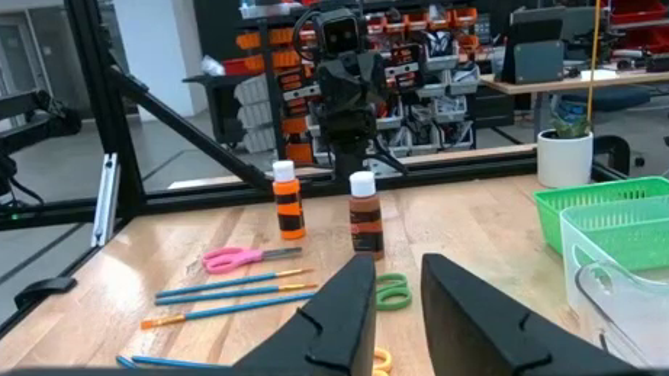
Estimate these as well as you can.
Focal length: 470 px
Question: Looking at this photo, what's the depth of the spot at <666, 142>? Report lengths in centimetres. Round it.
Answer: 178 cm

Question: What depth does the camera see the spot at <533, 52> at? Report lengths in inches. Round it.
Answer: 85 in

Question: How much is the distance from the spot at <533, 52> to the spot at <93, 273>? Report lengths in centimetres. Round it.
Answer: 214 cm

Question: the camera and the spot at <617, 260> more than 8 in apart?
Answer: yes

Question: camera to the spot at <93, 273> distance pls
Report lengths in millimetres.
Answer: 579 mm

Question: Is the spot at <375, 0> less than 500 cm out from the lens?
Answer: yes

